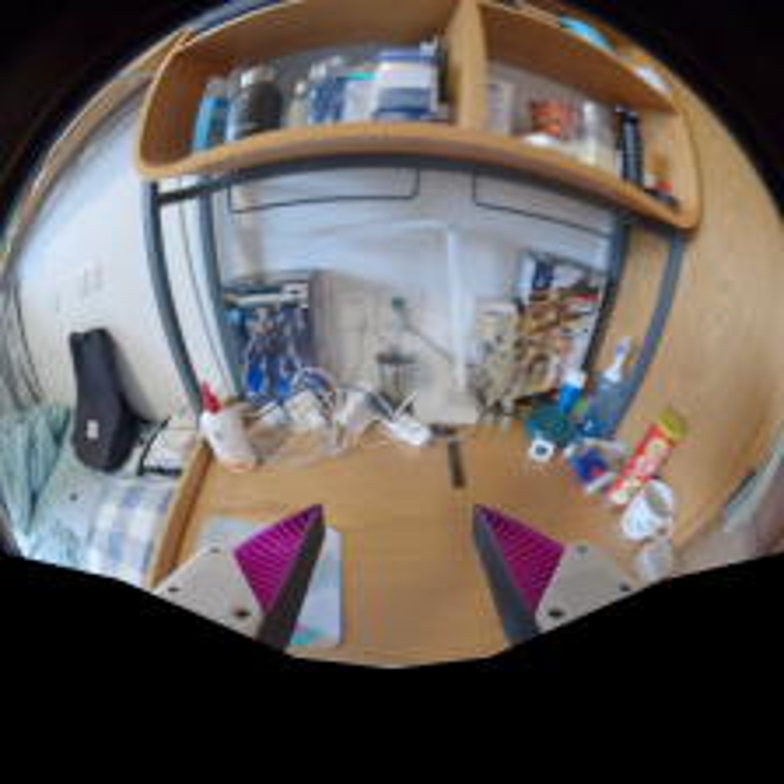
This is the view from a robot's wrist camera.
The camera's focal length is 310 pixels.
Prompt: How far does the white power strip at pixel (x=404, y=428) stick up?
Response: 5.3 cm.

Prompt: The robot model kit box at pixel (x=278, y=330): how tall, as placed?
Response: 30.5 cm.

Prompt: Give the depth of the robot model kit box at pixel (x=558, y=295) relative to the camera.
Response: 52.9 cm.

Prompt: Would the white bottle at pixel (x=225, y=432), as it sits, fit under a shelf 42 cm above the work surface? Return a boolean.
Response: True

